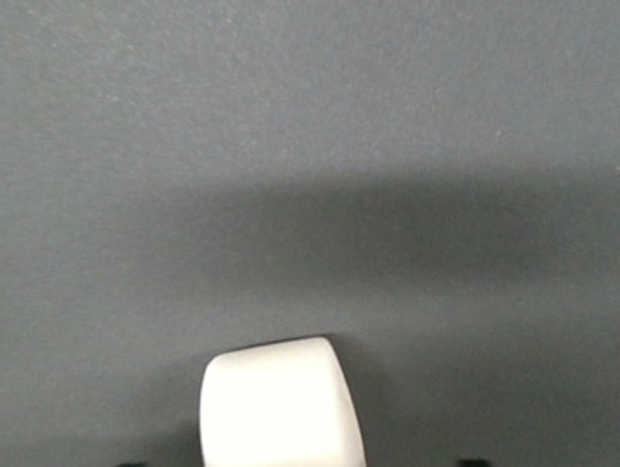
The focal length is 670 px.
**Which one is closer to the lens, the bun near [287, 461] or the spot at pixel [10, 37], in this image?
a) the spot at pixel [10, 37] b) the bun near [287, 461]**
b

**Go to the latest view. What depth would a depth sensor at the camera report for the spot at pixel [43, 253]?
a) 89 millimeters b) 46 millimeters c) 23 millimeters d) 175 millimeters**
d

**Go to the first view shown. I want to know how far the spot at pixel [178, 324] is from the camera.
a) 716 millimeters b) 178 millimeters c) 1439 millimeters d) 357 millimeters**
b

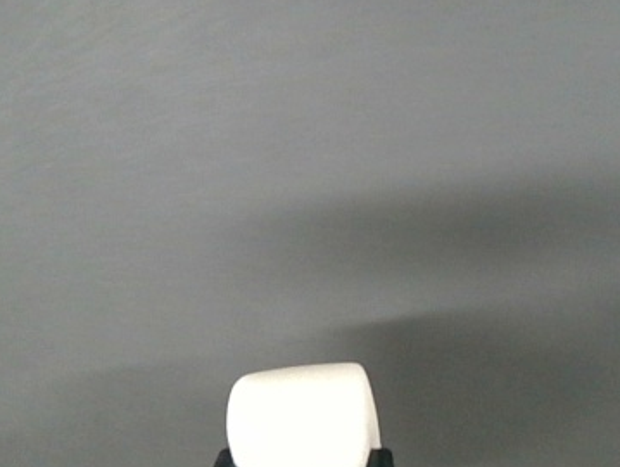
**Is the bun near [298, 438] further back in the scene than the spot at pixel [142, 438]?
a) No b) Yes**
a

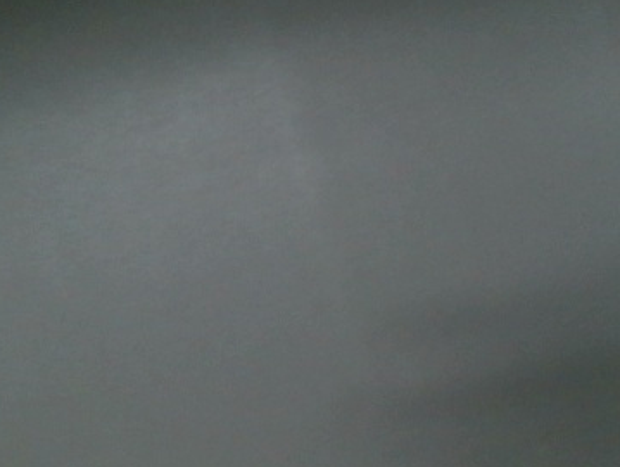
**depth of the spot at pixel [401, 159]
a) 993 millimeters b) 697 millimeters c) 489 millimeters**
c

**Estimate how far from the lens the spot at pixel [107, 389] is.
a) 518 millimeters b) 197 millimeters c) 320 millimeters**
a

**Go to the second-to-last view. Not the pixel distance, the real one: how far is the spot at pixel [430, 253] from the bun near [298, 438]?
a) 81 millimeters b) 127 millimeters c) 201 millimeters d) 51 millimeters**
b

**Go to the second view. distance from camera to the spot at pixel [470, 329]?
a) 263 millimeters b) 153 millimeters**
a

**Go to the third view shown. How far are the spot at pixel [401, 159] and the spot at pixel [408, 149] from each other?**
9 millimeters

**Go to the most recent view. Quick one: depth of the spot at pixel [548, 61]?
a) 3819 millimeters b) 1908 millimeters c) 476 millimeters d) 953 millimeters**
c

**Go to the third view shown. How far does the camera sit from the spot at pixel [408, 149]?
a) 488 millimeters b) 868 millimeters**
a

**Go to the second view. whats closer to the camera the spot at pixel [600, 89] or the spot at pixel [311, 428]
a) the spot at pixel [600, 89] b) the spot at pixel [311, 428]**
b

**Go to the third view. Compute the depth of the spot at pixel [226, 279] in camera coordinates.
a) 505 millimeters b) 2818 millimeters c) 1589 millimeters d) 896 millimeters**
a

